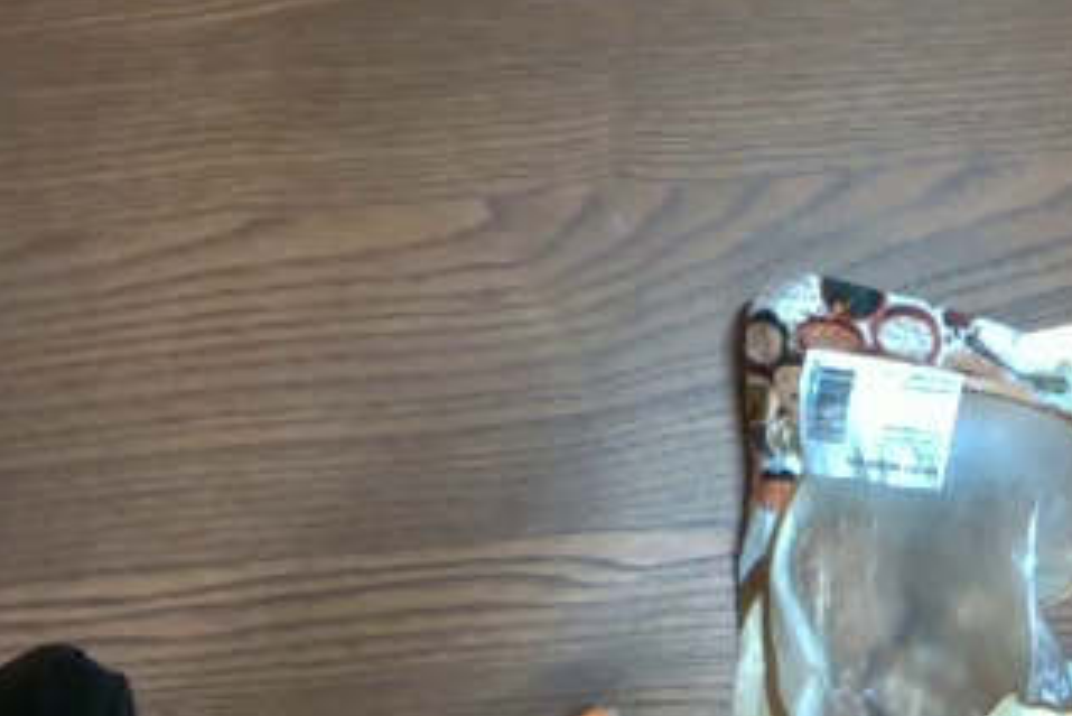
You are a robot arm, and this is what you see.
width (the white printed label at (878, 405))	46 millimeters.
